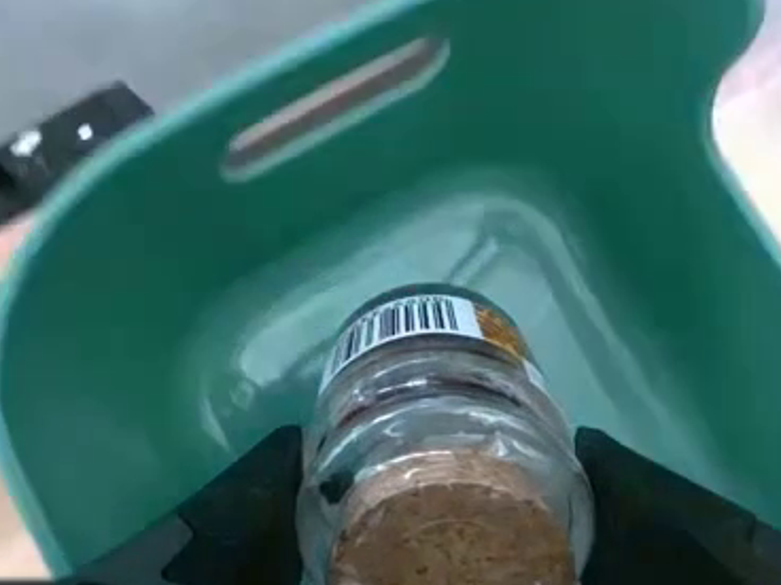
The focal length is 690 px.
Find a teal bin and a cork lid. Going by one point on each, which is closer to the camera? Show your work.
Teal bin: pixel (463, 145), depth ≈ 17.2 cm
Cork lid: pixel (448, 556), depth ≈ 8.1 cm
Depths: 8.1 < 17.2
Answer: cork lid
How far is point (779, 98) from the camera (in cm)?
20.6
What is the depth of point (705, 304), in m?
0.168
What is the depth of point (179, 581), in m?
0.060
